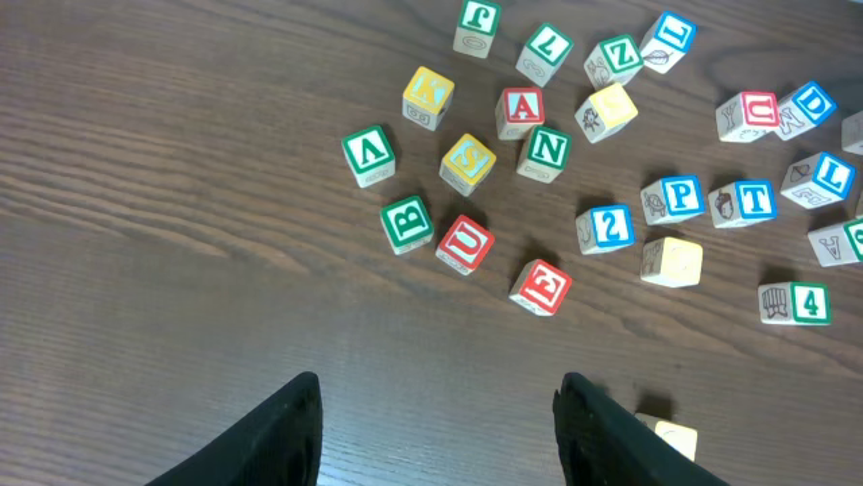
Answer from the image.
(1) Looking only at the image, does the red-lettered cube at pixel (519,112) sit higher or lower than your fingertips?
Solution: higher
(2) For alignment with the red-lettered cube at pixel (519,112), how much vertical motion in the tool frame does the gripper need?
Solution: 15 mm up
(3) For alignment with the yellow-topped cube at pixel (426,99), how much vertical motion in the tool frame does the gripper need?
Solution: 25 mm up
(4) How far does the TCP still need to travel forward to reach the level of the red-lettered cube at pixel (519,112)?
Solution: 268 mm
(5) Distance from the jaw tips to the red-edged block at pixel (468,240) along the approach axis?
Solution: 206 mm
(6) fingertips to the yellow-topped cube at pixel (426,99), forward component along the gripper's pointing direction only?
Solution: 268 mm
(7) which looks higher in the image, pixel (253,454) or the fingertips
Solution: the fingertips
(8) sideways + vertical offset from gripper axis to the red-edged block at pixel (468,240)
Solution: 24 mm right / 61 mm down
